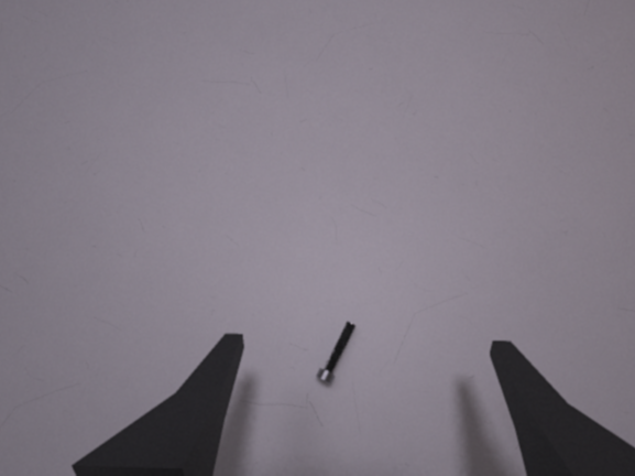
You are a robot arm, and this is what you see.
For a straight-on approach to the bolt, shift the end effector 1 cm left and 4 cm down.
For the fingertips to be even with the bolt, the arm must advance 4 cm.
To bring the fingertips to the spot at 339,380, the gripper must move 1 cm left, 6 cm down and 3 cm forward.
